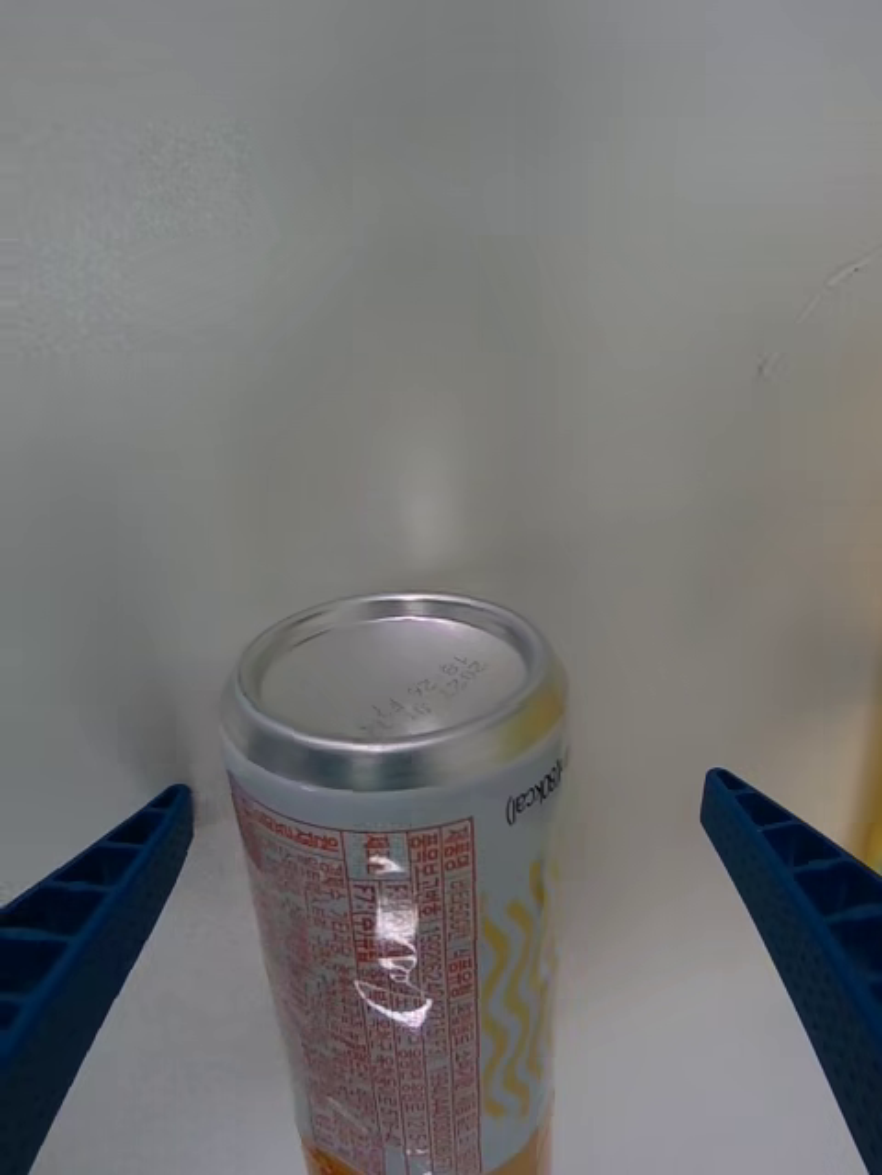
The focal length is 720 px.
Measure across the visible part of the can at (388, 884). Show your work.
Actual span ≈ 4.5 cm
Edge pixels: (250, 884), (555, 884)
Span in the image = 555 - 250 = 305 px
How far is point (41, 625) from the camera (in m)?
0.120
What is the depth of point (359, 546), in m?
0.127
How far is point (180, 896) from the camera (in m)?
0.149
